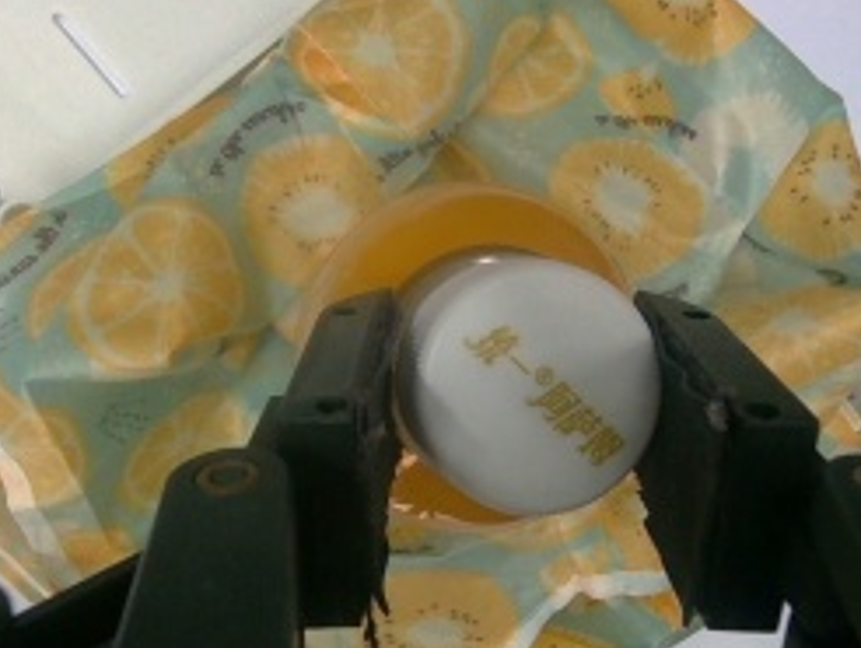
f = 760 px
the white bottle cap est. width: 0.032 meters
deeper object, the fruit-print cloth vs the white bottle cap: The fruit-print cloth
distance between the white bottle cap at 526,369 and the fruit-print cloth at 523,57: 0.181 meters
